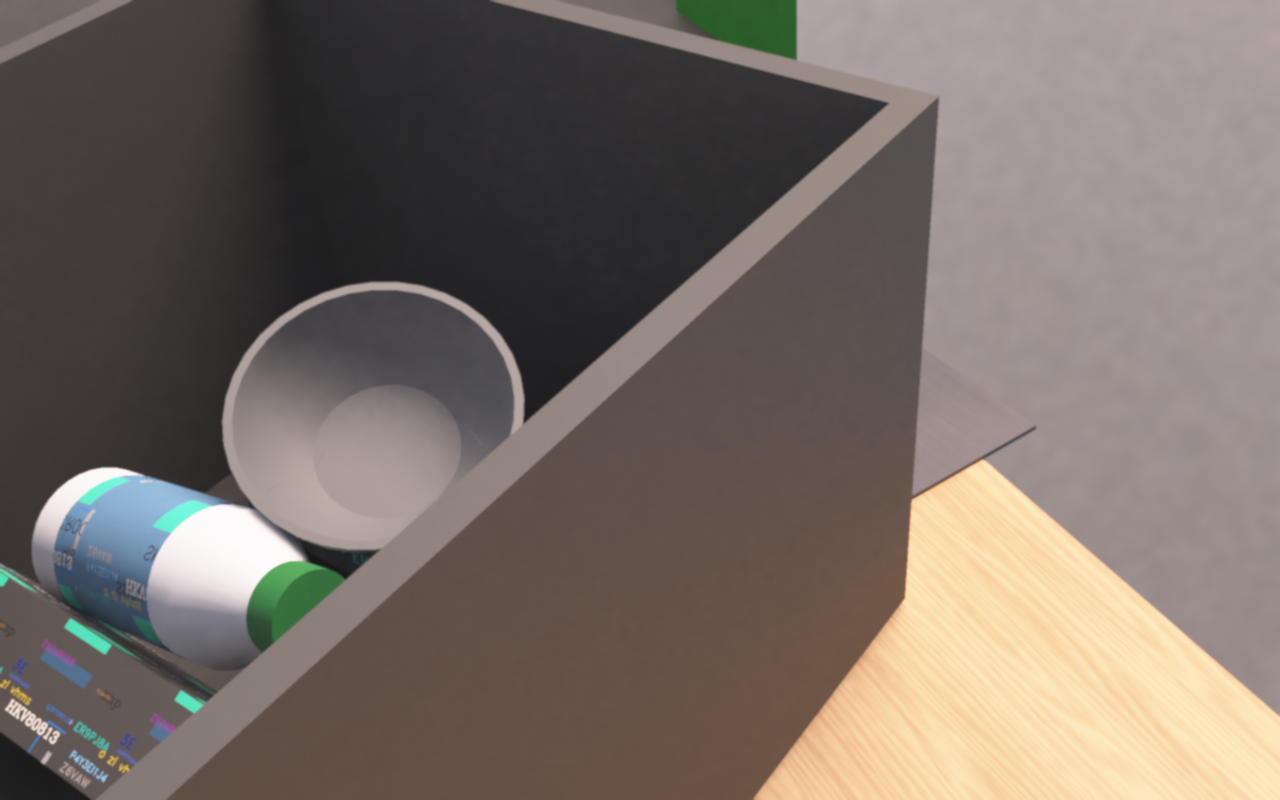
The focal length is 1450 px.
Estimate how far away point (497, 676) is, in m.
0.337
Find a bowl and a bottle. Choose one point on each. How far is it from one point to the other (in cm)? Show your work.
Bowl: pixel (367, 411), depth: about 50.6 cm
Bottle: pixel (175, 567), depth: about 44.2 cm
Gap in the image plane: about 6.6 cm
Depth gap = 50.6 - 44.2 = 6.4 cm
Straight-line distance = sqrt(gap in the image plane^2 + depth gap^2) = sqrt(6.6^2 + 6.4^2) = 9.2 cm
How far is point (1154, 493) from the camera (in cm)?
103.5
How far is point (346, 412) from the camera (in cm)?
50.5
